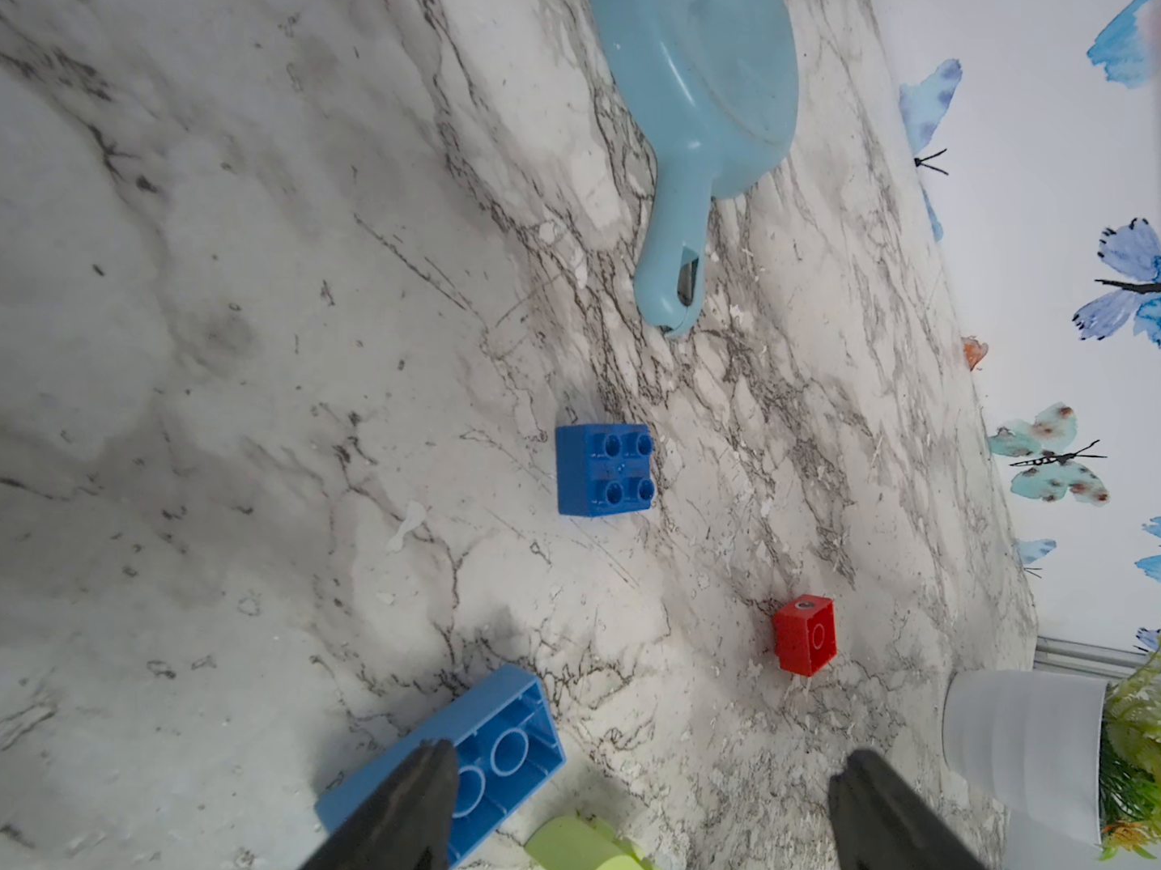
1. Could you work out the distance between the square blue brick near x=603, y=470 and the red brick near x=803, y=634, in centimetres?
16.0 cm
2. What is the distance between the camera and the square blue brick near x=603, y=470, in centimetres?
19.9 cm
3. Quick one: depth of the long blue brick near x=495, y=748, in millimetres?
163 mm
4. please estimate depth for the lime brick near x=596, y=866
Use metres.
0.180 m
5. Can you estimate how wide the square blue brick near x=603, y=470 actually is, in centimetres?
3.6 cm
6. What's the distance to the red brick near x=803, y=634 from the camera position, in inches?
11.5 in
